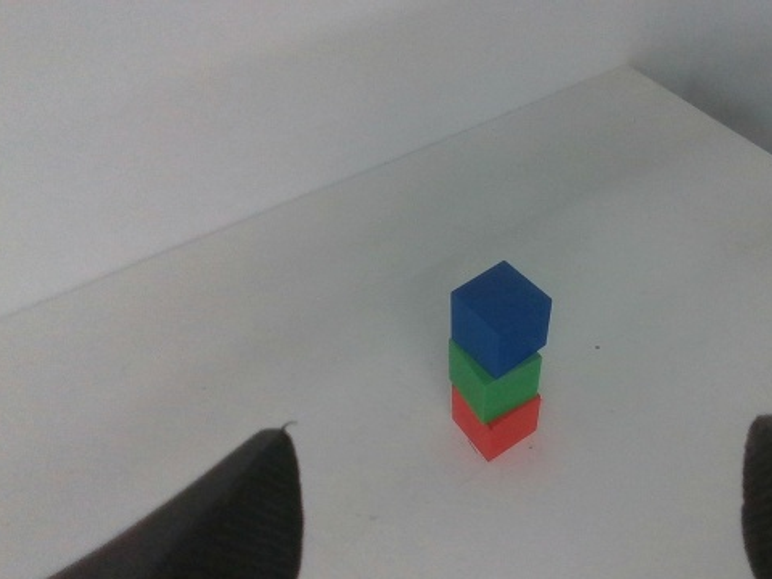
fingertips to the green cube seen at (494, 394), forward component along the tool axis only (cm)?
36.1 centimeters ahead.
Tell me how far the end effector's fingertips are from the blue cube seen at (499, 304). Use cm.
36.3 centimeters, roughly.
